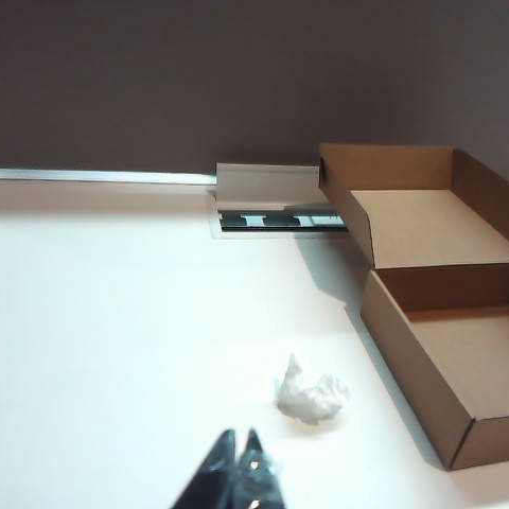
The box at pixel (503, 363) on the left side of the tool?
no

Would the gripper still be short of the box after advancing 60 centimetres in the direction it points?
no

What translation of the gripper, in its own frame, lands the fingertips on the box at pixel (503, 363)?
right: 22.0 centimetres, down: 24.5 centimetres and forward: 30.4 centimetres

